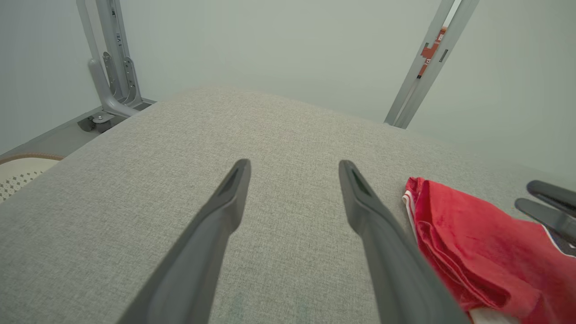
Can you tell how much farther the camera is from the spot at pixel column 97, row 53 than from the spot at pixel column 166, row 125? Report lengths in m.
0.392
Where along the depth axis is the spot at pixel column 386, row 55, counting from the camera? Report lengths in m.
0.638
How far away does the garment located at column 472, row 252 sit from the point where this was shot? Report lengths in m.
0.184
Give the range difference of the spot at pixel column 261, row 179 relative to the spot at pixel column 382, row 285. Report lengths in m.
0.191
How far apart, point to point, are the garment located at column 472, row 252 and the spot at pixel column 386, row 55? Report lengths in m.
0.604
If I'm looking through this camera, how far away is the spot at pixel column 350, row 258? Report lengths in m.
0.198
Given 0.6 meters, is the spot at pixel column 199, row 130 nearer the camera than that? Reply YES or NO.
YES
How far apart are the spot at pixel column 166, row 125 and the spot at pixel column 382, row 285 in real space, point to point? Report lengths in m.
0.334
